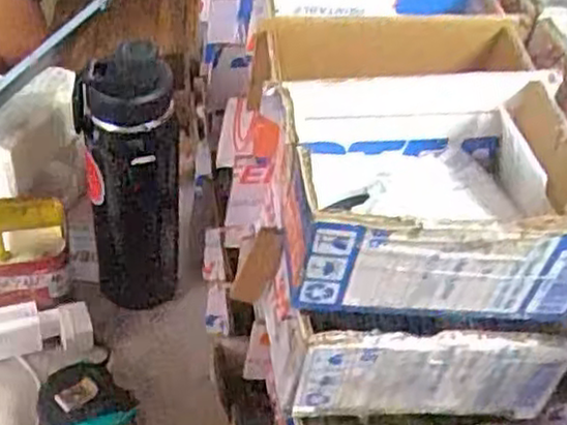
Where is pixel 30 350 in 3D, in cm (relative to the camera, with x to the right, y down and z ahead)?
(-23.5, 12.9, 67.1)

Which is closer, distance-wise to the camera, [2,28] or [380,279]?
[380,279]

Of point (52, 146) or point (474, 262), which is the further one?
point (52, 146)

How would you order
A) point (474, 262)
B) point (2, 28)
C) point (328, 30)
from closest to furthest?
1. point (474, 262)
2. point (328, 30)
3. point (2, 28)

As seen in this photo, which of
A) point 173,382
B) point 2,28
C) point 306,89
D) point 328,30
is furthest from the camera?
point 2,28

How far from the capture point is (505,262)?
0.418 m

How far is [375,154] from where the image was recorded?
526mm

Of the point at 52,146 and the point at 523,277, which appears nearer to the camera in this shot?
the point at 523,277

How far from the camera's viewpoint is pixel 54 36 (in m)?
0.658

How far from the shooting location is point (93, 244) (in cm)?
77.9

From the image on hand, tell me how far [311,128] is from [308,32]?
0.239 ft

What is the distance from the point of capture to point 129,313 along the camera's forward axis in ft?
2.495

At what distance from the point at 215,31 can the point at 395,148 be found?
0.290 metres

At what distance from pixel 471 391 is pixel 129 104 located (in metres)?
0.331

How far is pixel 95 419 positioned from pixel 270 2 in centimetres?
36.1

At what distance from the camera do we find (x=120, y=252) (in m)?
0.778

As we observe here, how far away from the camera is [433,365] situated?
462 mm

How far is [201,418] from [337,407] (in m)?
0.230

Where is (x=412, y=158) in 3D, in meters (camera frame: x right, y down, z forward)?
(0.083, -0.037, 0.528)

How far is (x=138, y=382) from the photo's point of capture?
2.318 feet

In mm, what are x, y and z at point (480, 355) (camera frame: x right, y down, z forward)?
(108, 80, 461)

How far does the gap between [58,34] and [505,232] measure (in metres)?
0.442

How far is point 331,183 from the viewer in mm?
538
